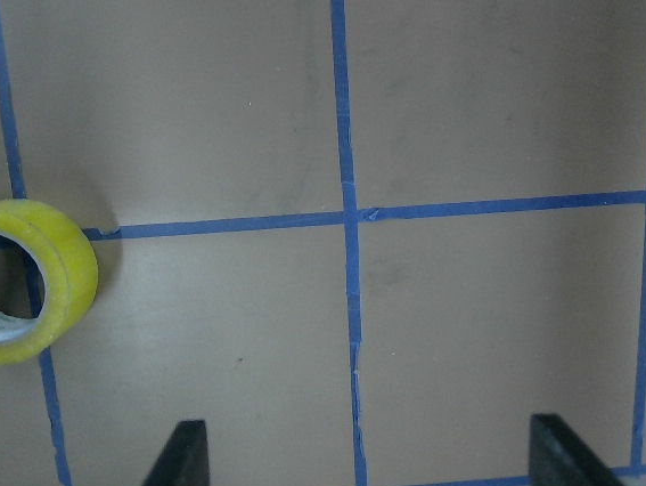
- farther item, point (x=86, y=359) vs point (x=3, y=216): point (x=86, y=359)
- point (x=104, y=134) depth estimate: 15.3 in
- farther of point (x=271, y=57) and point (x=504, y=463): point (x=504, y=463)
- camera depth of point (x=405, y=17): 15.0 in
